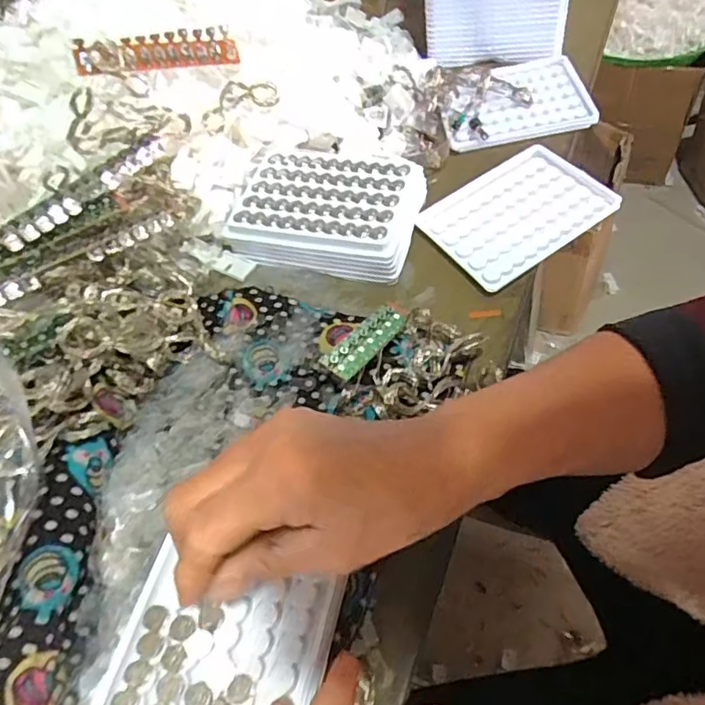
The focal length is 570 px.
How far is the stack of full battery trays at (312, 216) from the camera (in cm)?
43.7
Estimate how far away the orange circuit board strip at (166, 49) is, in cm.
42.8
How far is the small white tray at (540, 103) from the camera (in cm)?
51.5
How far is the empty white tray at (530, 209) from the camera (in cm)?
44.1
